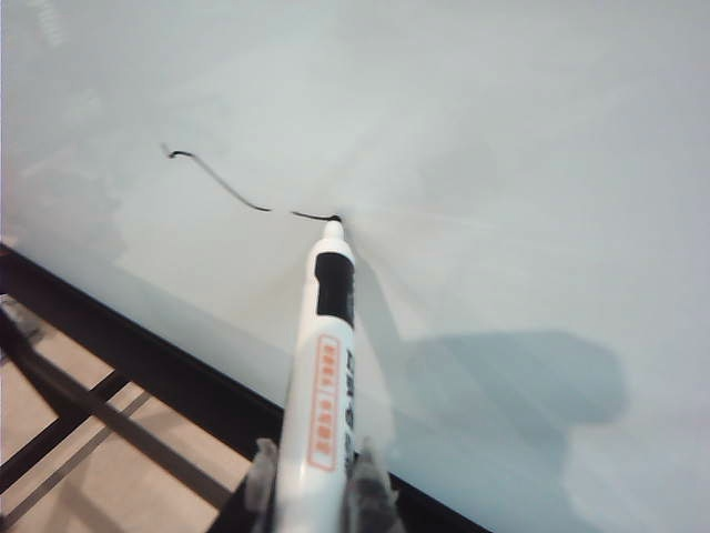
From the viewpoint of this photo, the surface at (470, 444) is 8.9 inches away.
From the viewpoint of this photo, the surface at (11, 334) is 43.6 inches away.
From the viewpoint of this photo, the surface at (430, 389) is 8.7 inches away.
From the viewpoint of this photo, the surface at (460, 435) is 8.9 inches away.
